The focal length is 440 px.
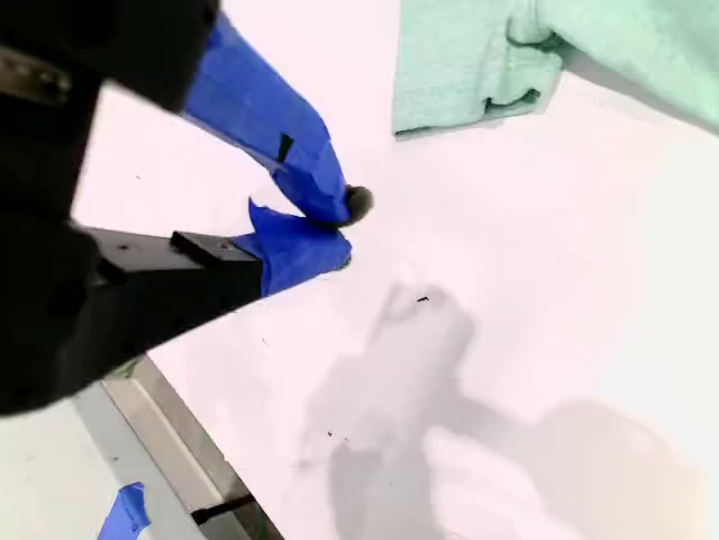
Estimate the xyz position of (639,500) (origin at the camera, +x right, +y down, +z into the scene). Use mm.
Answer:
(85, 69, 134)

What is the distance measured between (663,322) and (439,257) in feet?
0.26

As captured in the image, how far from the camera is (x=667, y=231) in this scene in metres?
0.14

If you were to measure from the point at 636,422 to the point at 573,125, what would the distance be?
0.326 feet

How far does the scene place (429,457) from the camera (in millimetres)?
178

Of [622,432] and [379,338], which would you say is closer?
[622,432]

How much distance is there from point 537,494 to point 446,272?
86 mm

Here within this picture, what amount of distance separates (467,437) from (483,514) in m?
0.03

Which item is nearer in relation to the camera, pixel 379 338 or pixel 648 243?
pixel 648 243

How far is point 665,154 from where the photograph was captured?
0.14m

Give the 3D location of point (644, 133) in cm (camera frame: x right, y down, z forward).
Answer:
(8.9, -4.5, 13.9)

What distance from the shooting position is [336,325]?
20.9 cm

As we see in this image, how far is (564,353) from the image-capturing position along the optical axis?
0.491ft

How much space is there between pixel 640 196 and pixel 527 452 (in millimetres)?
94

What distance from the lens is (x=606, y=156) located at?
146mm

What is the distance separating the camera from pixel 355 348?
203mm

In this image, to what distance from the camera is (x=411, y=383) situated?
0.18 metres

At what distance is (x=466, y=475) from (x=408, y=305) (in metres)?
0.07

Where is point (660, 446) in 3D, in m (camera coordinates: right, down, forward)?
(0.090, 0.051, 0.132)

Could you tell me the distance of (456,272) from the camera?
17.5 centimetres
